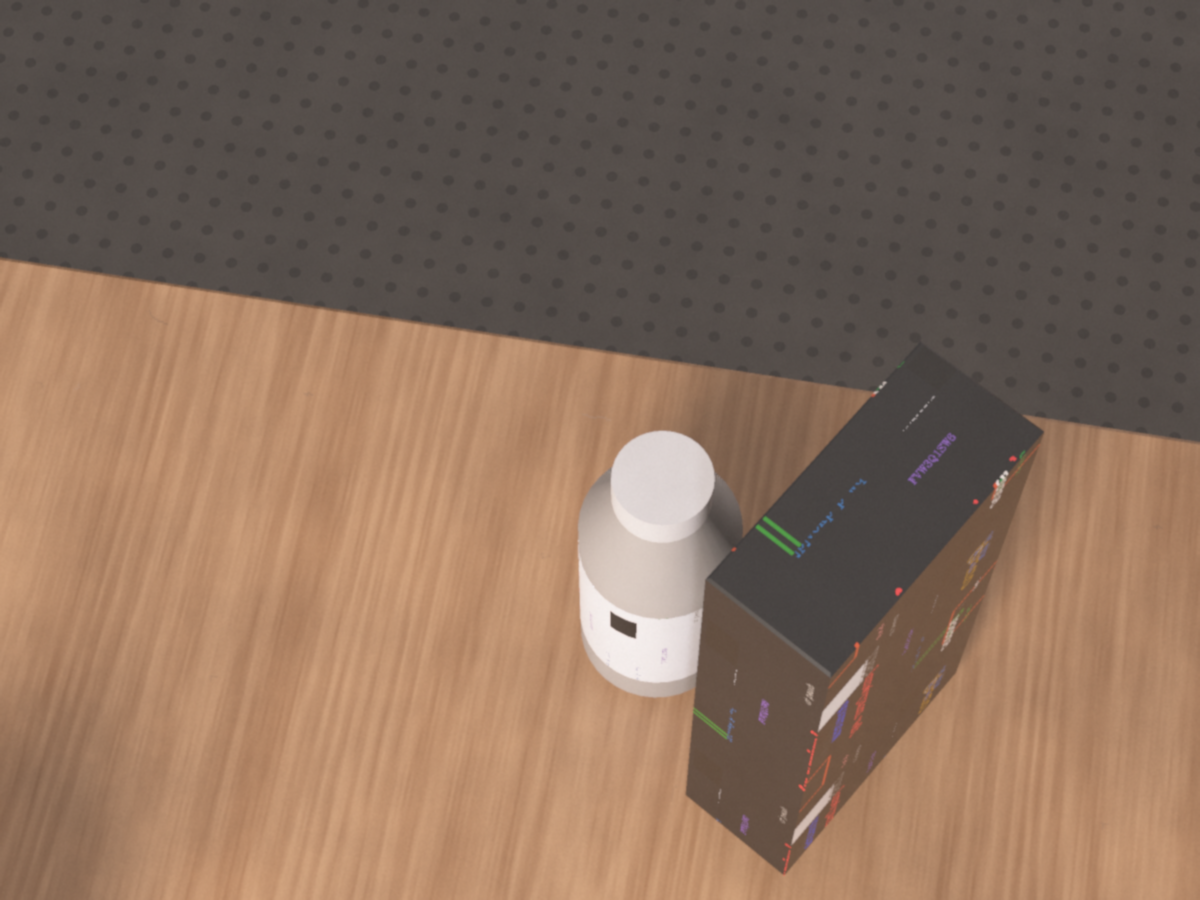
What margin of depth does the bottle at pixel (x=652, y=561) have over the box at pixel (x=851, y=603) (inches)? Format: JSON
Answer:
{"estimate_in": 4.0}
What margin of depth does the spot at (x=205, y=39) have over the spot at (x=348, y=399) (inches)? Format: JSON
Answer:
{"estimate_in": 42.5}
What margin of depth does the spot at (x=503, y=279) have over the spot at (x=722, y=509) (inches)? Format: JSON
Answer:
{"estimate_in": 43.9}
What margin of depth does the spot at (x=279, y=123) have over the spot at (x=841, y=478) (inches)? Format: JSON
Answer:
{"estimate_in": 50.0}
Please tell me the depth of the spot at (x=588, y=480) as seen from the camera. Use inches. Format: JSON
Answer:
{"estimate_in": 34.3}
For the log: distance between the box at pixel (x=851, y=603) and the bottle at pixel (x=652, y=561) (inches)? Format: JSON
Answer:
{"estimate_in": 4.5}
